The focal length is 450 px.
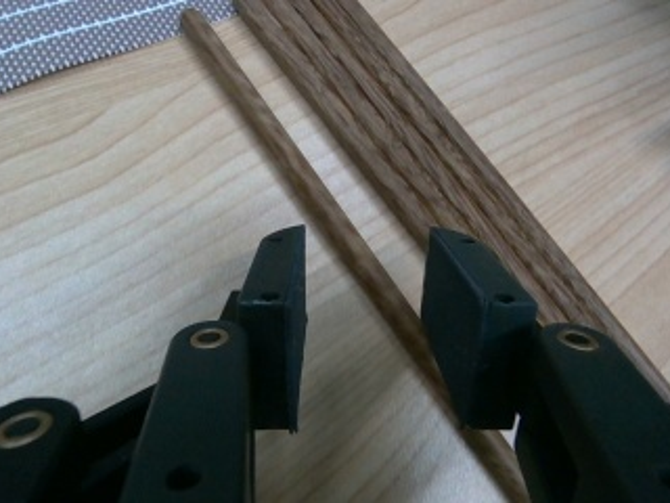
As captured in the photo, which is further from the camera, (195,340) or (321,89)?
(321,89)

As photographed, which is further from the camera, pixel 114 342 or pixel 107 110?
pixel 107 110

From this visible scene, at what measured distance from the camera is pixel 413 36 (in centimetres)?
15.2

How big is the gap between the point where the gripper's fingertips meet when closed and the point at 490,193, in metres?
0.04

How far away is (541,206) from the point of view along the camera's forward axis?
13.3 cm

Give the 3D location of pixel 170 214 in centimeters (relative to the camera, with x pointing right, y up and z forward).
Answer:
(-4.2, 0.9, 11.5)

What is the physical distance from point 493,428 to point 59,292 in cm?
9.7

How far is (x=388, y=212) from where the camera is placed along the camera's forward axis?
0.12 m

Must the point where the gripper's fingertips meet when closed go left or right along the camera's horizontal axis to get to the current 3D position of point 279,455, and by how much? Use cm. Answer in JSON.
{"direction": "left", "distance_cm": 2.0}

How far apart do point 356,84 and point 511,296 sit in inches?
3.41

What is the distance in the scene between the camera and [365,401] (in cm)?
10.4

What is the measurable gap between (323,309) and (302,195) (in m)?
0.03

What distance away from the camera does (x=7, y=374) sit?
0.10 meters

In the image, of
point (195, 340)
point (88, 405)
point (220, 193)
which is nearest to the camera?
point (195, 340)

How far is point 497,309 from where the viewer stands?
7.1 cm

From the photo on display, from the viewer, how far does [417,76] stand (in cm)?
14.0

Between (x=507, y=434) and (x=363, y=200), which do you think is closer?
(x=507, y=434)

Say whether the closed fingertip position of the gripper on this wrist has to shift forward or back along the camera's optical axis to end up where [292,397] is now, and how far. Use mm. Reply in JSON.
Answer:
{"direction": "back", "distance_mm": 37}

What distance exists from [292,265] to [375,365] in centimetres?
4.0

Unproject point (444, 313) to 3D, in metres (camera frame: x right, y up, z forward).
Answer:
(0.021, -0.012, 0.086)

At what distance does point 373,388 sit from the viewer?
0.347 feet

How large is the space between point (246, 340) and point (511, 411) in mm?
46

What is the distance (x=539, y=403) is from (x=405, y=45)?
0.401ft

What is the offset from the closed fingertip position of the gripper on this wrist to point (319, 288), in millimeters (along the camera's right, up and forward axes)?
(-11, -3, 1)

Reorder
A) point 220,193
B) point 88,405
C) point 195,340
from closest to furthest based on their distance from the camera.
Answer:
point 195,340, point 88,405, point 220,193

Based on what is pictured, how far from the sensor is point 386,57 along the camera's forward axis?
142mm

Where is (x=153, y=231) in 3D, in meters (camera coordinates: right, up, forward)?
(-0.046, 0.005, 0.112)
